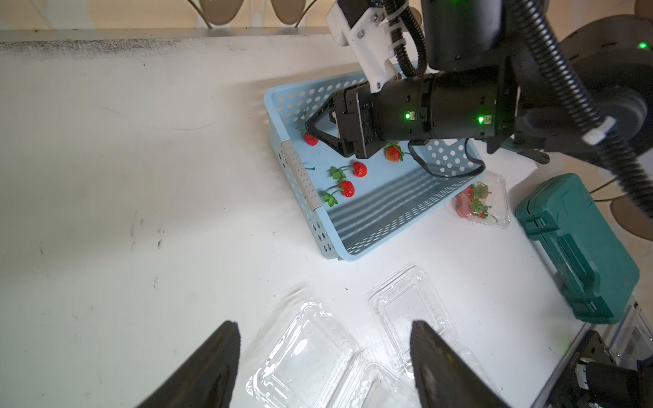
Query: Is the pointing axis of your fingers within 4 centimetres of the red strawberry located at (348,190)?
Result: No
